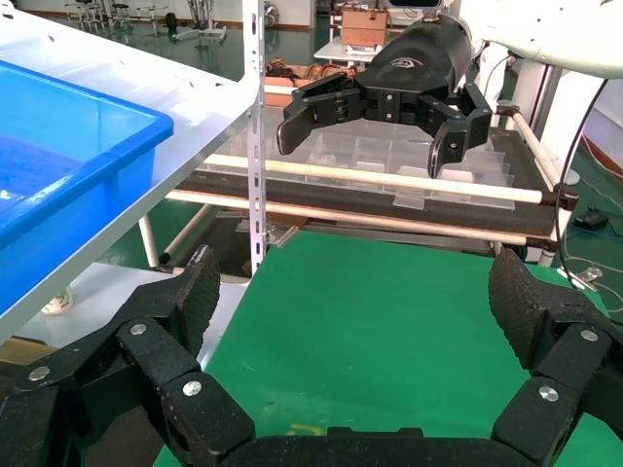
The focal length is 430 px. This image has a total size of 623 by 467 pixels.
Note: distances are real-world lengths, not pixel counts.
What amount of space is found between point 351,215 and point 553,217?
1.556 ft

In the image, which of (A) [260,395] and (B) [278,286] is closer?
(A) [260,395]

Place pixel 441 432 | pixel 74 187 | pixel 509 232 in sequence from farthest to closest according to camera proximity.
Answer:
1. pixel 509 232
2. pixel 441 432
3. pixel 74 187

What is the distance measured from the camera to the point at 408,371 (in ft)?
1.861

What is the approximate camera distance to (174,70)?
0.497m

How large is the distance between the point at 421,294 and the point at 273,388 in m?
0.296

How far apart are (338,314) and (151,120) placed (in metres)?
0.408

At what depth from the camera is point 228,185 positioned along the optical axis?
116.7cm

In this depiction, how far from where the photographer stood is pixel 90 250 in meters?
0.318

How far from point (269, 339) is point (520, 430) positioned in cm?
55.6

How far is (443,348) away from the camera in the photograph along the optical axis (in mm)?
600

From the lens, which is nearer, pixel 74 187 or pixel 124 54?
pixel 74 187

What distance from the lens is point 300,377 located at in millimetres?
558

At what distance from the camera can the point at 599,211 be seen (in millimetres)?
2451

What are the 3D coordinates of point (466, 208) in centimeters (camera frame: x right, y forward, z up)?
(38.0, 101.7, 6.1)

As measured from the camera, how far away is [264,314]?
0.651 m

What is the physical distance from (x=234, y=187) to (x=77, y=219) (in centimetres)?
87.2

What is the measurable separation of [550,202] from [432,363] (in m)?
0.606

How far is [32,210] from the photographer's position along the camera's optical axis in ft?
0.807

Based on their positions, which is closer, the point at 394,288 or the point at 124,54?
the point at 124,54

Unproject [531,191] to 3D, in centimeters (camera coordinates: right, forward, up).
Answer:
(51.2, 95.5, 9.8)

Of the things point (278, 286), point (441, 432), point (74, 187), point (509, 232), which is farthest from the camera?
point (509, 232)

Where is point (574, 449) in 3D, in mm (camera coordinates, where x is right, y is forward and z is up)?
(310, 475, -254)
